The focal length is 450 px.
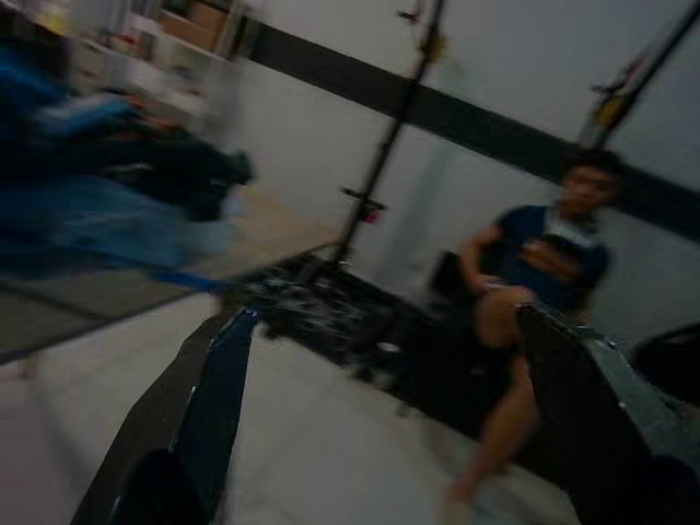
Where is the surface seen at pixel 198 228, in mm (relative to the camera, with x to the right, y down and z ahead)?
(-160, -33, 456)

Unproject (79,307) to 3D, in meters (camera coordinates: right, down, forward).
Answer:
(-0.206, 0.035, 0.330)

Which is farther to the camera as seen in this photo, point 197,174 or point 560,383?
point 197,174

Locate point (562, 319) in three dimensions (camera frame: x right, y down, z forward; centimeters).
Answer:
(4.5, 1.3, 9.6)

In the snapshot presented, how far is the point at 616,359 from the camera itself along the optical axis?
0.262 ft

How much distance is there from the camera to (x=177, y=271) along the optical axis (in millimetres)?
436

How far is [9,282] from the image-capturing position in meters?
0.32

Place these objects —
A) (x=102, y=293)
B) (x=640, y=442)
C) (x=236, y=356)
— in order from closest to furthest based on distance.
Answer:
(x=640, y=442)
(x=236, y=356)
(x=102, y=293)

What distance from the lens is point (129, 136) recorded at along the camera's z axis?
36.8cm

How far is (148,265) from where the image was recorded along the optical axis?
41.9cm

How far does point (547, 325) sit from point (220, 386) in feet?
0.23

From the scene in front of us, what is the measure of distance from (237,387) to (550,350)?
2.58 inches

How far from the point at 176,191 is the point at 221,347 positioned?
1.225 ft

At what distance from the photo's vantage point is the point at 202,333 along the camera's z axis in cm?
9.1

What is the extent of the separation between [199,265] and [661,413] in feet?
1.48

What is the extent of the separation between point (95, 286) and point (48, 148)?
0.360ft

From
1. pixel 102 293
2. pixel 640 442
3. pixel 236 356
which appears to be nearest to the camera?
pixel 640 442

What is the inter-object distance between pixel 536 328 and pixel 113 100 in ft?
1.26

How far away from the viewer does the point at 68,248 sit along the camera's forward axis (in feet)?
1.22

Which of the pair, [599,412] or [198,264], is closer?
[599,412]

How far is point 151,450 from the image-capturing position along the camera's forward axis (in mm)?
64

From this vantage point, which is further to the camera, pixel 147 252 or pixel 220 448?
pixel 147 252

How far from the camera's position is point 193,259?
0.47m
